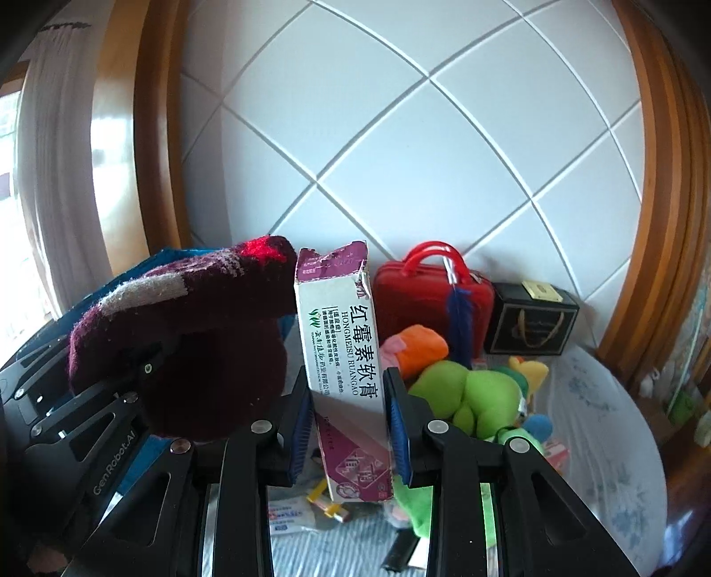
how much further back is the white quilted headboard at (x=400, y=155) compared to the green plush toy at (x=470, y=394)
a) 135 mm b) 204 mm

b) 204 mm

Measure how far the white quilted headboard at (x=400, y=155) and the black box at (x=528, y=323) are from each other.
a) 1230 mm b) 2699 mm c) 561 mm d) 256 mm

c) 561 mm

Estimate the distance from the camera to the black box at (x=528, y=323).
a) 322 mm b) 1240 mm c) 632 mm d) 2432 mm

c) 632 mm

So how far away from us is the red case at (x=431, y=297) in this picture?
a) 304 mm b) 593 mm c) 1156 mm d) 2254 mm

b) 593 mm

